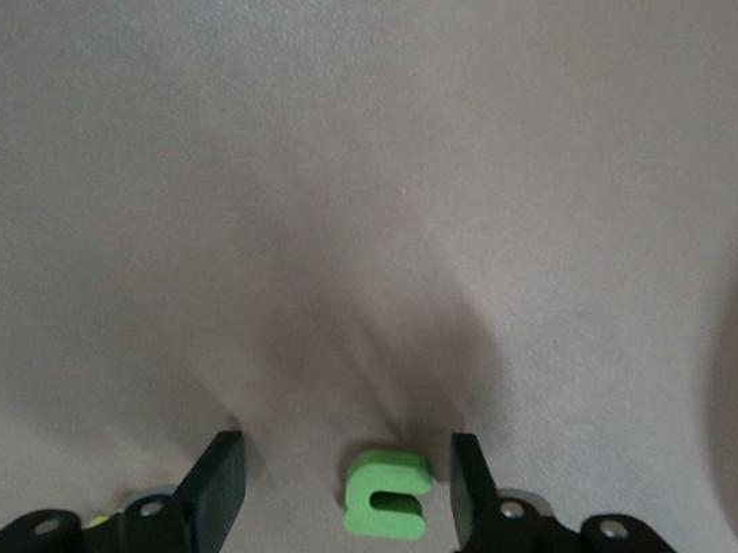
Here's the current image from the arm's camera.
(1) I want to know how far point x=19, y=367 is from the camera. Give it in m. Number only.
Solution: 0.151
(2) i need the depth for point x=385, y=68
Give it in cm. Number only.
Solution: 13.8
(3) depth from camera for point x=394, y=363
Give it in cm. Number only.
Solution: 15.1
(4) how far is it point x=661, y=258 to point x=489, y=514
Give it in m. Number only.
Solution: 0.087
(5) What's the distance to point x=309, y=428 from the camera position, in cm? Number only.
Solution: 15.5
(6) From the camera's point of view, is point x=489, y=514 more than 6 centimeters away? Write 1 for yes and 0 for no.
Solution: 1
